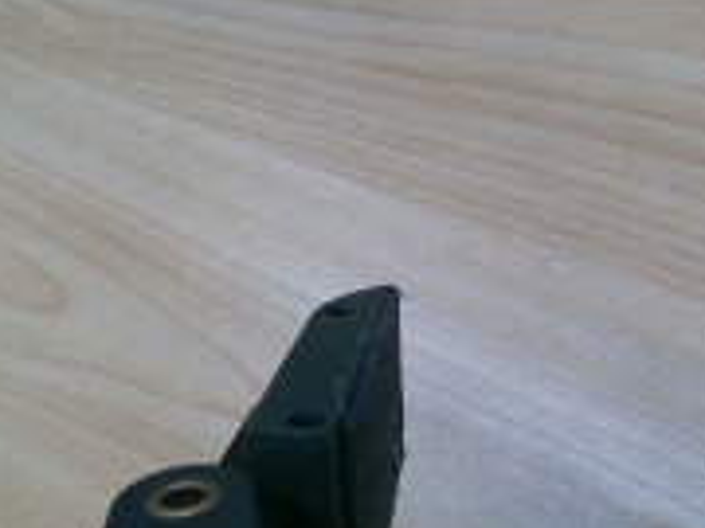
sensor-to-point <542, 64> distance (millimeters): 181
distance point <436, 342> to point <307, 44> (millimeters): 87
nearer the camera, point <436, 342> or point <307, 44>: point <436, 342>
